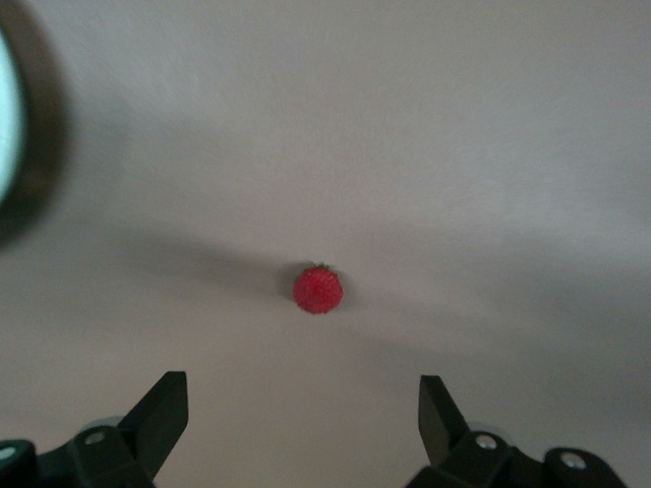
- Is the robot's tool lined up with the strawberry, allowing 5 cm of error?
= Yes.
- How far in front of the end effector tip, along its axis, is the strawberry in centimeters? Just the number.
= 9.0
